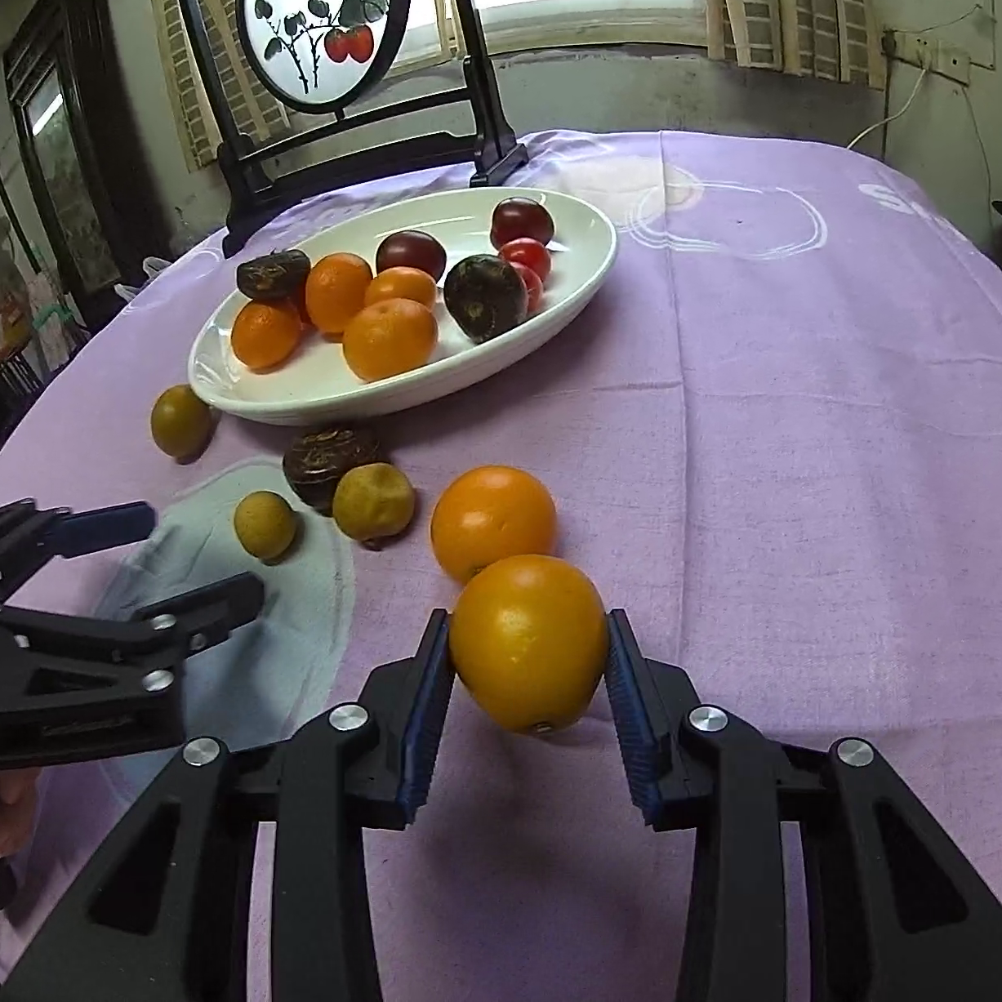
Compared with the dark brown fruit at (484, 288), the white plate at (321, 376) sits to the left in the photo.
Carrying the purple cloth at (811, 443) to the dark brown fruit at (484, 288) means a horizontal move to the left in the frame.
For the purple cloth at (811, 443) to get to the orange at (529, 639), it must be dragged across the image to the left.
